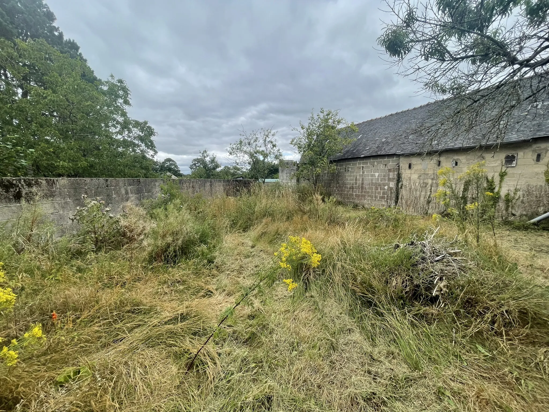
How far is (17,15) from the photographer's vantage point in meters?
9.56

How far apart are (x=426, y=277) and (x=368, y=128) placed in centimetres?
1035

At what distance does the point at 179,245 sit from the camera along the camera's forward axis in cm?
274

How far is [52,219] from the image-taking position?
98.7 inches

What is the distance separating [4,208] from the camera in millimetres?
2006

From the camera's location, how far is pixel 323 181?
10391mm

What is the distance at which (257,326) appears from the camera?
5.62 feet

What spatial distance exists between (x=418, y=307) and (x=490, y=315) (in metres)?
0.47

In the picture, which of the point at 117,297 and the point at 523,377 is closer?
the point at 523,377

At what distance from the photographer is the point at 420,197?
5945mm

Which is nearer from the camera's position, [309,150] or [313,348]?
[313,348]

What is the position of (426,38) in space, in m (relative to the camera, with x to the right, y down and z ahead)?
(2.39, -2.63, 2.88)

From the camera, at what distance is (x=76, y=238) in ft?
7.96

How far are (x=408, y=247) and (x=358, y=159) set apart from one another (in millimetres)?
7163

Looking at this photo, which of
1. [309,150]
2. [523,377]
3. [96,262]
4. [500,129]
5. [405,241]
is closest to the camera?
[523,377]

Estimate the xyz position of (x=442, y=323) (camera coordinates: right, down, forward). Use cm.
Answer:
(147, 103, 160)

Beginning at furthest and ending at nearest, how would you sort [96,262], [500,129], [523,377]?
[500,129], [96,262], [523,377]

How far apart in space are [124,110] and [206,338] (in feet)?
39.9

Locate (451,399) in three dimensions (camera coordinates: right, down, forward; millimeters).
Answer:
(1116, 1221, 1161)

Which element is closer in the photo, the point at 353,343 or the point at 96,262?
the point at 353,343

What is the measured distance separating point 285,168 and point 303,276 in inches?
399

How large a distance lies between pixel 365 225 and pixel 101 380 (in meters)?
3.87

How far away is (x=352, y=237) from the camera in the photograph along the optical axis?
8.65 ft
